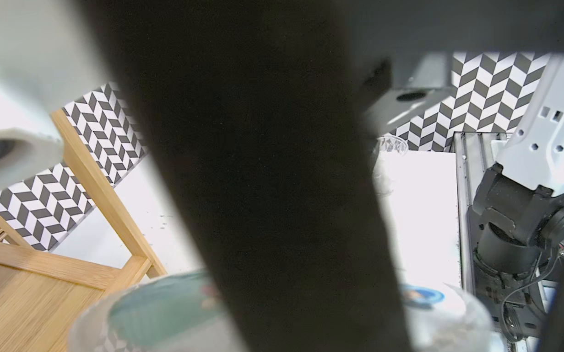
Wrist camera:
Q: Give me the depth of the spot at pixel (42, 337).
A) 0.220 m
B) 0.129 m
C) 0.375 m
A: A
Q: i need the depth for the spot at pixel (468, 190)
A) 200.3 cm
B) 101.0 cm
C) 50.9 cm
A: C
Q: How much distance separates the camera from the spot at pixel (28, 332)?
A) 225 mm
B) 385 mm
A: A
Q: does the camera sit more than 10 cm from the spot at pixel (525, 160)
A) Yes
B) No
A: A
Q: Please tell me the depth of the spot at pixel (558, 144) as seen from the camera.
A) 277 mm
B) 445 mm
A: A
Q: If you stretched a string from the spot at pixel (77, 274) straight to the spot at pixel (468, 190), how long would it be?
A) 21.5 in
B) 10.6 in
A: A
